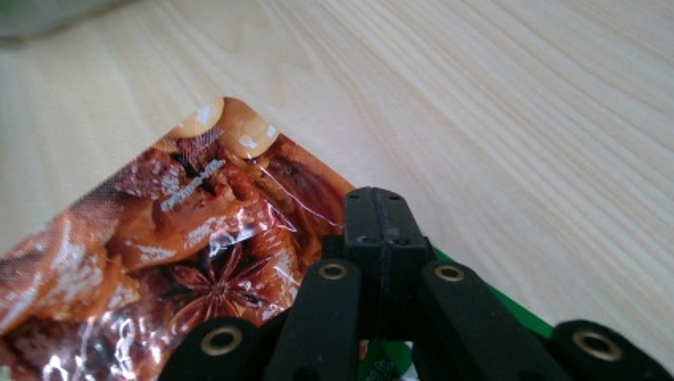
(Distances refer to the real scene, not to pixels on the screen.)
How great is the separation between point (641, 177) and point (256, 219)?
0.146 m

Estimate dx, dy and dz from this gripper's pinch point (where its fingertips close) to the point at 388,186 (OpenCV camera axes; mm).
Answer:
(11, -10, 18)

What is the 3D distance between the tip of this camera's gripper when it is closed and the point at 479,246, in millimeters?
42

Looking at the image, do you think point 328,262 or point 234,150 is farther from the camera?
point 234,150

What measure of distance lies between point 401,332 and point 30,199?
140 millimetres

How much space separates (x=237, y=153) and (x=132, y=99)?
63 millimetres

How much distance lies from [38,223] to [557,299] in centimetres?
17.9

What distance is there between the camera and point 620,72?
16.1 cm

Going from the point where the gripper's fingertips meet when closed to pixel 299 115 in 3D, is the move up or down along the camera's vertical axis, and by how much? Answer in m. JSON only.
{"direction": "up", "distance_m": 0.041}

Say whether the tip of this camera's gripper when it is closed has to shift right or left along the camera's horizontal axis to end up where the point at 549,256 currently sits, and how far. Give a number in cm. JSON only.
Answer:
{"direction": "right", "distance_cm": 6.4}

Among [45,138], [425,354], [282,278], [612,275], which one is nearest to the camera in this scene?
[425,354]

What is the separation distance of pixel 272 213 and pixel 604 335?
0.092 metres

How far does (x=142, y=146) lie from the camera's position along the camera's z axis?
0.457 feet

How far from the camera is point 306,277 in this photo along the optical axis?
70 millimetres

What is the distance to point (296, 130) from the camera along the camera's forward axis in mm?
143

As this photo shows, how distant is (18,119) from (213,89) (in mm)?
82

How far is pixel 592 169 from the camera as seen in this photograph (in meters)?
0.133

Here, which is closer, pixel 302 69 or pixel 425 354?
pixel 425 354

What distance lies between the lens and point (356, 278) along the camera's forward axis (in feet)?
0.226

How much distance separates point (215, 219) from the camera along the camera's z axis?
0.118 meters

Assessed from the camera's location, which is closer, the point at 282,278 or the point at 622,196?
the point at 282,278

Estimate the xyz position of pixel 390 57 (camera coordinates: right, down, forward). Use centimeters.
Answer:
(2.6, -6.4, 16.5)

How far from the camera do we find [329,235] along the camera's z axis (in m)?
0.092

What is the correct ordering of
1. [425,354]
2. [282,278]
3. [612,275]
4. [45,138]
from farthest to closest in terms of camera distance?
[45,138] > [612,275] > [282,278] > [425,354]

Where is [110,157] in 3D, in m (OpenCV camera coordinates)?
(-0.090, -0.013, 0.136)

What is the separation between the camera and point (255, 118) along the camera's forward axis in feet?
0.448

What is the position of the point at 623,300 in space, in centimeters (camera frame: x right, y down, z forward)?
(9.2, 3.5, 11.0)
